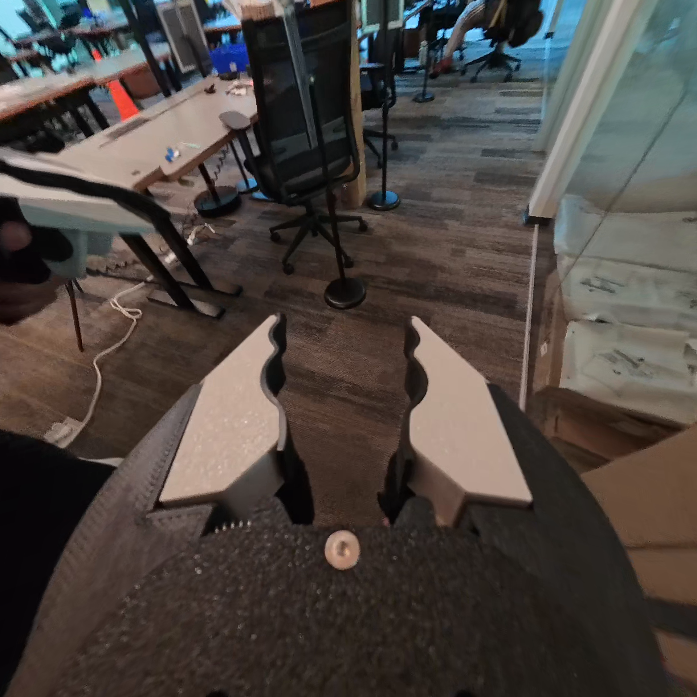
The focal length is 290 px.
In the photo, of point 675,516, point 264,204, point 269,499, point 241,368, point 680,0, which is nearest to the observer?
point 269,499

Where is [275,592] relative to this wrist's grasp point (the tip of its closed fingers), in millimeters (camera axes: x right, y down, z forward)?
(-10, 52, -107)

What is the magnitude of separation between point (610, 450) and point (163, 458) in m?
1.439

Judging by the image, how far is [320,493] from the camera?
1.128m

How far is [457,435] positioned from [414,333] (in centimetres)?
5.2

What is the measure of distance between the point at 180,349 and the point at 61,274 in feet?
5.182

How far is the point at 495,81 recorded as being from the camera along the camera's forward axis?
3.590 m

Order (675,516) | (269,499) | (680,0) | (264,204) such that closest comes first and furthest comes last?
(269,499) → (675,516) → (680,0) → (264,204)

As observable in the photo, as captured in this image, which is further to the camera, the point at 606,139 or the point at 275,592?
the point at 606,139

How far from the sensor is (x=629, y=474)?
668 mm

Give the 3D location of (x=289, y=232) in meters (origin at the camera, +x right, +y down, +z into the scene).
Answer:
(-0.434, -0.855, 2.150)

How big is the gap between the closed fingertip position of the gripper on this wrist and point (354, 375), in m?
1.272

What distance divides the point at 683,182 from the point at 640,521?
184.9cm

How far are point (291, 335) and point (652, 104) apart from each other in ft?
6.547

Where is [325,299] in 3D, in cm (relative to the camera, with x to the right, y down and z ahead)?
(-13.3, -28.9, 171.5)

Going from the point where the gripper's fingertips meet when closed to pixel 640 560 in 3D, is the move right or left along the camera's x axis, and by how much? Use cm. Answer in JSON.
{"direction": "right", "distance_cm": 57.5}

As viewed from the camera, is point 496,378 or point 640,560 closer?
point 640,560

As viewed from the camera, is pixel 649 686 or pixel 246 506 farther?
pixel 246 506

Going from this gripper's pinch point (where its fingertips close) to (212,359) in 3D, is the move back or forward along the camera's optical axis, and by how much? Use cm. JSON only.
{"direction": "forward", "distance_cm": 140.1}

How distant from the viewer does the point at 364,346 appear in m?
1.507

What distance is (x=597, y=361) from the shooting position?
108.2 centimetres

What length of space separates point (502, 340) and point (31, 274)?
158.4cm

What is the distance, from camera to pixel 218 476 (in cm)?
6.5

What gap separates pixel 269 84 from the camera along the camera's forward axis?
3.714 feet

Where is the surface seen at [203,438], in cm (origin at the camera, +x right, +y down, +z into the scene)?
(-3.7, 2.3, 7.4)

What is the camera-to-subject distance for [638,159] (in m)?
1.484

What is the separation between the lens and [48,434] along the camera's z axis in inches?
53.99
